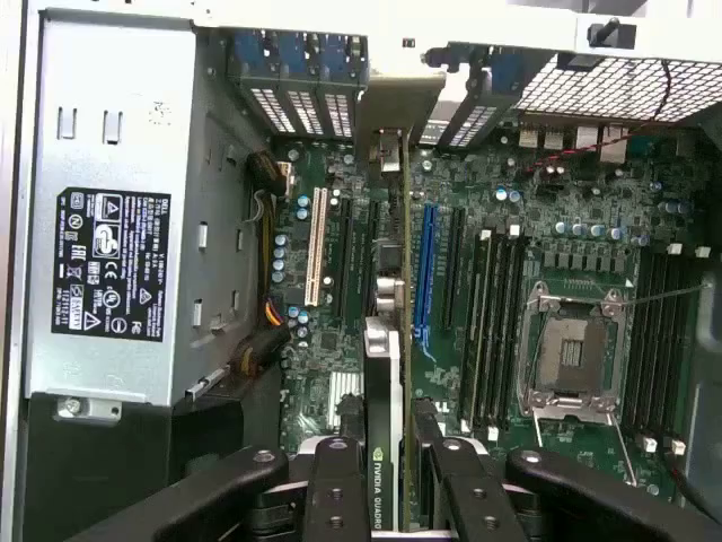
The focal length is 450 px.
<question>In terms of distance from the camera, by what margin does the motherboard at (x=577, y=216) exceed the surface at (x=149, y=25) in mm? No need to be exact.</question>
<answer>143</answer>
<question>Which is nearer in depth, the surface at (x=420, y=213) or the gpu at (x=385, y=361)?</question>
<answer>gpu at (x=385, y=361)</answer>
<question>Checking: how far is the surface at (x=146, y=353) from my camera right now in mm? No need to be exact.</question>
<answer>195</answer>
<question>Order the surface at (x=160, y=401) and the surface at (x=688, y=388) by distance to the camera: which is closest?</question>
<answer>surface at (x=160, y=401)</answer>
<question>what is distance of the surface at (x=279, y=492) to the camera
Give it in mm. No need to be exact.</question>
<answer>94</answer>
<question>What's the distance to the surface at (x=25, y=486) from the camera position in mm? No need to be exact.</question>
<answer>198</answer>
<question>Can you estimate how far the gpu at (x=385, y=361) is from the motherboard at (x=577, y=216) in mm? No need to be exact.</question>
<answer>259</answer>
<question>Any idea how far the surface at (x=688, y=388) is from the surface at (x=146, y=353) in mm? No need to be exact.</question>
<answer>372</answer>
